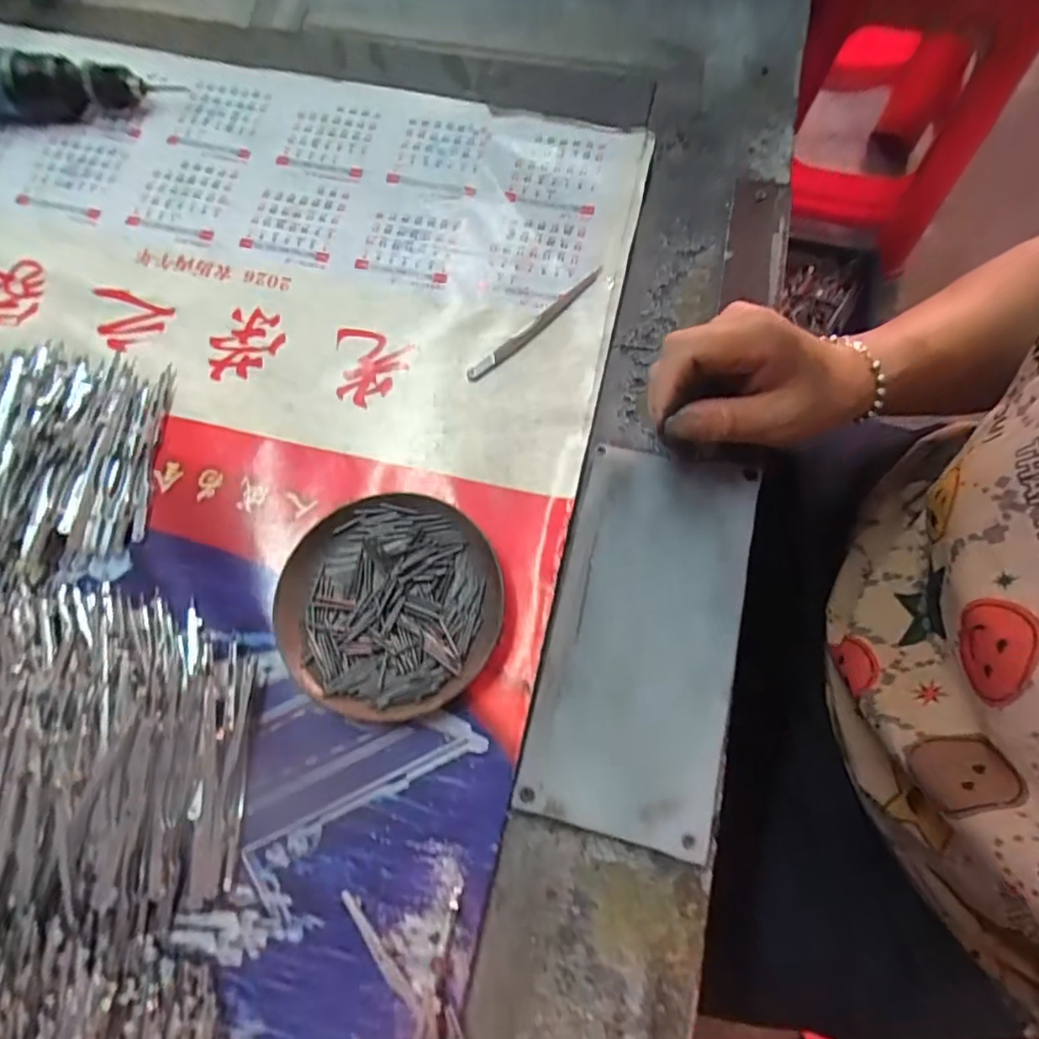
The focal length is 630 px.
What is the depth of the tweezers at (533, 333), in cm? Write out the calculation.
Opposite edges: (468, 381), (600, 274)
True size across the line of sight: about 10.5 cm
Apparent size = sqrt((600 - 468)^2 + (381 - 274)^2) = 170 px
Depth = focal length * true size / apparent size = 630 * 10.5 / 170 = 38.9 cm
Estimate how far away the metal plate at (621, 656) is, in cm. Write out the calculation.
Opposite edges: (682, 461), (608, 836)
True size across the line of sight: about 19.7 cm
Apparent size = sqrt((682 - 608)^2 + (836 - 461)^2) = 382 px
Depth = focal length * true size / apparent size = 630 * 19.7 / 382 = 32.5 cm
